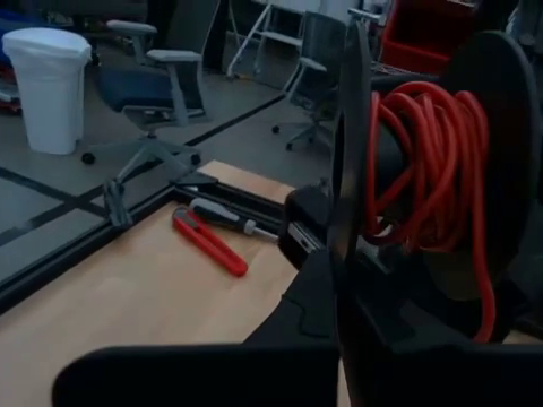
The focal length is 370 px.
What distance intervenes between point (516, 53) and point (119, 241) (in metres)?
0.487

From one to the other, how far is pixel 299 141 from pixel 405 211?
3234mm

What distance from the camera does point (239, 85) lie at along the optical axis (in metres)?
4.610

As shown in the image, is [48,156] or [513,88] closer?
[513,88]

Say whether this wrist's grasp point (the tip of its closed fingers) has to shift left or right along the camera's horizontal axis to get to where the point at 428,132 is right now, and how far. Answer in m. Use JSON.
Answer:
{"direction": "right", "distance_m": 0.021}

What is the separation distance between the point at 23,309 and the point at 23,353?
2.10 inches

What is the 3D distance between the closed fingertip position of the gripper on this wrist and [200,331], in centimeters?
31.7

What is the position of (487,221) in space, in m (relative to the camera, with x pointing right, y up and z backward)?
(0.057, -0.005, -0.092)

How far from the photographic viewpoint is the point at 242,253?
0.515 metres

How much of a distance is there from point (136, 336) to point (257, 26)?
5.057 m

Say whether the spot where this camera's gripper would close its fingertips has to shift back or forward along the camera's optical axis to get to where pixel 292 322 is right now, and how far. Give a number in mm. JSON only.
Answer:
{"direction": "back", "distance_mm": 43}

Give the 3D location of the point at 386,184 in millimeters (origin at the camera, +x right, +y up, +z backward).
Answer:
(31, 5, -98)

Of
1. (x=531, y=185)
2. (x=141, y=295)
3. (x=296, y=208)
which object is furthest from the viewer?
(x=141, y=295)

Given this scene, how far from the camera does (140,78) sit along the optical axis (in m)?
2.054

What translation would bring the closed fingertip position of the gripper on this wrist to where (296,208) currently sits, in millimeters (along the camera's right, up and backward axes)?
(-6, 17, -90)

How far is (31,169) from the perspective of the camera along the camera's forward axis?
207.7cm

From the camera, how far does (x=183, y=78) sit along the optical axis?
185.0cm

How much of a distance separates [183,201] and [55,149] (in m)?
2.064

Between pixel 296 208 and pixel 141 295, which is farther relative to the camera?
pixel 141 295

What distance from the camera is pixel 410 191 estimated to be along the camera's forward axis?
0.326 feet

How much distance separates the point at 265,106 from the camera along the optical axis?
13.171 ft

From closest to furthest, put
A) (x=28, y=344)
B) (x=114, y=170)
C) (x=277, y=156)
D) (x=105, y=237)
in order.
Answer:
(x=28, y=344) < (x=105, y=237) < (x=114, y=170) < (x=277, y=156)

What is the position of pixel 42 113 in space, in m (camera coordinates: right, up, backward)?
(-1.266, 0.500, -2.145)

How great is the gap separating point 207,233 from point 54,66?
195.6 centimetres

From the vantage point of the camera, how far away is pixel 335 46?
2.931 meters

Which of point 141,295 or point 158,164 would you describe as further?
point 158,164

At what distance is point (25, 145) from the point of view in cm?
229.6
